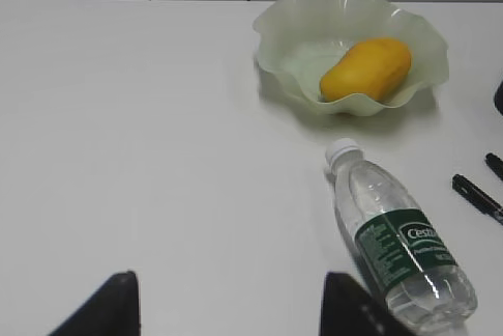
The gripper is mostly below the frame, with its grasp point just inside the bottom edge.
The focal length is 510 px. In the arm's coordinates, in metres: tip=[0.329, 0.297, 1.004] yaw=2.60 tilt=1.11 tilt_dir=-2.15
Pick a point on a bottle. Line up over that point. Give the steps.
Bottle: at (395, 239)
Going straight down, the gripper lands: below the picture
Gap right in the picture ~ 0.142 m
Gap up in the picture ~ 0.165 m
Picture right, in the arm's axes = (cos(yaw), sin(yaw)) = (cos(2.60), sin(2.60)) = (-0.857, 0.516)
Picture up, in the arm's axes = (-sin(yaw), cos(yaw)) = (-0.516, -0.857)
Move = gap right * picture right + gap up * picture up = 0.142 * (-0.857, 0.516) + 0.165 * (-0.516, -0.857) = (-0.207, -0.068) m
Target = tip + move = (0.329, 0.297) + (-0.207, -0.068) = (0.122, 0.229) m
Distance to move = sqrt((-0.207)**2 + (-0.068)**2) = 0.218 m
Lined up before moving (within 0.02 m)? 0.218 >= 0.02, so no
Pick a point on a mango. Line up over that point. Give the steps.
Mango: at (364, 68)
Going straight down, the gripper lands: below the picture
Gap right in the picture ~ 0.158 m
Gap up in the picture ~ 0.374 m
Picture right, in the arm's axes = (cos(yaw), sin(yaw)) = (cos(2.60), sin(2.60)) = (-0.857, 0.516)
Picture up, in the arm's axes = (-sin(yaw), cos(yaw)) = (-0.516, -0.857)
Move = gap right * picture right + gap up * picture up = 0.158 * (-0.857, 0.516) + 0.374 * (-0.516, -0.857) = (-0.328, -0.239) m
Target = tip + move = (0.329, 0.297) + (-0.328, -0.239) = (0.001, 0.058) m
Distance to move = sqrt((-0.328)**2 + (-0.239)**2) = 0.406 m
Lined up before moving (within 0.02 m)? 0.406 >= 0.02, so no
